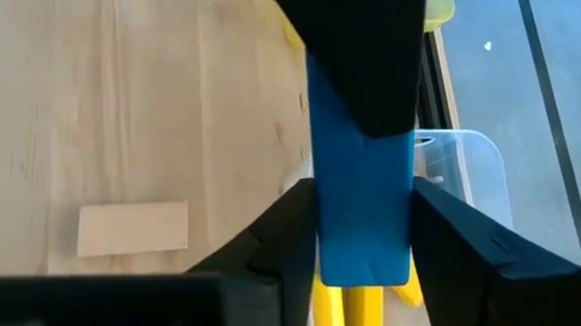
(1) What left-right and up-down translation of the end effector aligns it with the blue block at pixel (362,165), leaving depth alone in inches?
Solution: left by 0.1 inches / up by 0.6 inches
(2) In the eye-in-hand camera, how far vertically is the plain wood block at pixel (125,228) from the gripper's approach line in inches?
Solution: down by 3.3 inches
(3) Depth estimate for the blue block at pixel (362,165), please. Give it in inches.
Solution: about 3.6 inches
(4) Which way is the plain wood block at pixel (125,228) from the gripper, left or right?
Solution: left
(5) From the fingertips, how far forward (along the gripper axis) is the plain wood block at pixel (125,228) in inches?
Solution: about 4.0 inches
